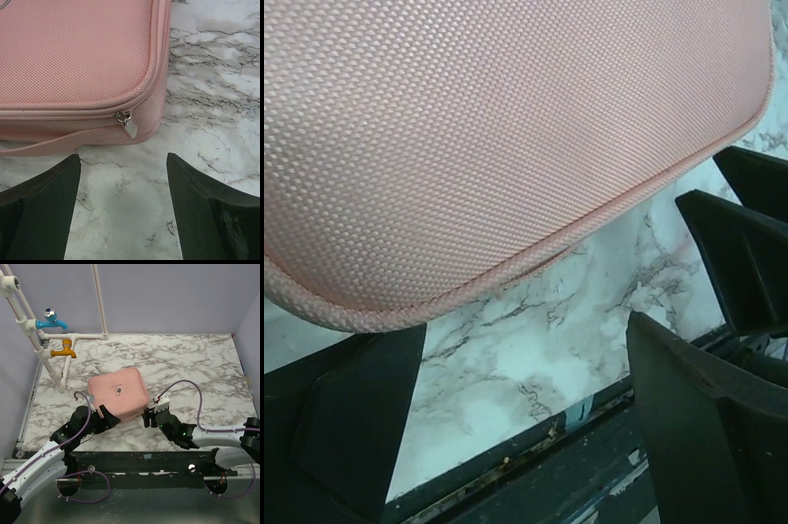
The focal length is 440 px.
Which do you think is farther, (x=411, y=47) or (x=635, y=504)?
(x=635, y=504)

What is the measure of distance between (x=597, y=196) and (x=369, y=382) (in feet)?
0.27

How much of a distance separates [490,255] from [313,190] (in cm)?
4.3

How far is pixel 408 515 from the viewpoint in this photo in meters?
0.23

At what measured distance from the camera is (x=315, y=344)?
0.18m

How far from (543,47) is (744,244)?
0.15m

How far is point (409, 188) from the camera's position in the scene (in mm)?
98

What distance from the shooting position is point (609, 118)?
0.13 m

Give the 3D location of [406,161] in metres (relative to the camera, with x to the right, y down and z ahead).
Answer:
(-0.026, -0.022, 0.097)

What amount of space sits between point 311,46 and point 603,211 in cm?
8.4

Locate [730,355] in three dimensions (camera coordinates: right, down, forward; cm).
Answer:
(23.1, 10.5, 48.0)

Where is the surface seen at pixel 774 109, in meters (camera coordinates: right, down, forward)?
(0.292, -0.178, 0.499)

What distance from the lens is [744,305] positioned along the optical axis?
228mm

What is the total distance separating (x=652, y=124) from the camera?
14.3 centimetres

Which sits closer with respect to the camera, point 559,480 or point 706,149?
point 706,149

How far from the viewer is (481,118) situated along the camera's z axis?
4.19 inches

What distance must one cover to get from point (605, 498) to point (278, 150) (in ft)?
1.15

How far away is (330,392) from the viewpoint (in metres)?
0.09

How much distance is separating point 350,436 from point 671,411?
72 millimetres

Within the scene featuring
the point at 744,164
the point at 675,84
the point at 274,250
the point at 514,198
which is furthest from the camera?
the point at 744,164

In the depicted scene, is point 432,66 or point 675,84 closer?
point 432,66

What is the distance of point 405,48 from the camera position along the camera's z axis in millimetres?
96

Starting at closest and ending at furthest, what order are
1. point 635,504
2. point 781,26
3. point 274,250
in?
1. point 274,250
2. point 635,504
3. point 781,26
